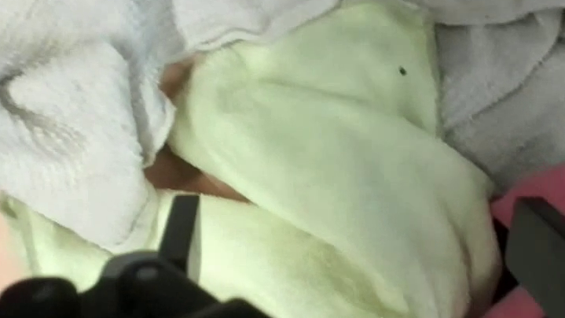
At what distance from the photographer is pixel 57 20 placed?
0.260 metres

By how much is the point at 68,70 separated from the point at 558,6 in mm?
208

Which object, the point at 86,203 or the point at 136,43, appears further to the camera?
the point at 86,203

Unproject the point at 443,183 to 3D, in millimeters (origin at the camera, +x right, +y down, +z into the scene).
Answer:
(74, 11, 271)

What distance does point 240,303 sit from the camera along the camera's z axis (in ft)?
0.322

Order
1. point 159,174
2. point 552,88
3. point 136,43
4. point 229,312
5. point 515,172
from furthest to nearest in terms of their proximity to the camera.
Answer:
1. point 159,174
2. point 515,172
3. point 552,88
4. point 136,43
5. point 229,312

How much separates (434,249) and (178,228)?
5.99 inches

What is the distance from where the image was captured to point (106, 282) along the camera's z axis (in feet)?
0.379

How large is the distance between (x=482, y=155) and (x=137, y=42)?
173 mm

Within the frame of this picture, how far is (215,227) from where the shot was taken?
0.287 metres

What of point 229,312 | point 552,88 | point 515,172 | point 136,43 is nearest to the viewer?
point 229,312

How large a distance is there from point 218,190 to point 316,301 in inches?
3.01

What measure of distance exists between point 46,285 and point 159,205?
0.612 ft

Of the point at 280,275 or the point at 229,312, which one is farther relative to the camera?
the point at 280,275

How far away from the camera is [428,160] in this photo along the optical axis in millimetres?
271

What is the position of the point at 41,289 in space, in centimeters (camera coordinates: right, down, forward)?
(-4.4, 2.4, 10.3)

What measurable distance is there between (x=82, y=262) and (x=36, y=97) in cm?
8.4

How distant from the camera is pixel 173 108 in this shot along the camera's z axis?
264 millimetres

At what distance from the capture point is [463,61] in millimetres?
274

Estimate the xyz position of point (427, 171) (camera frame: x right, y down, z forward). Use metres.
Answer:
(0.066, 0.005, 0.269)

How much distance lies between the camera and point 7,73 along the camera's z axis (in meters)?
0.242

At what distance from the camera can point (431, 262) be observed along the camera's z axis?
0.253 meters
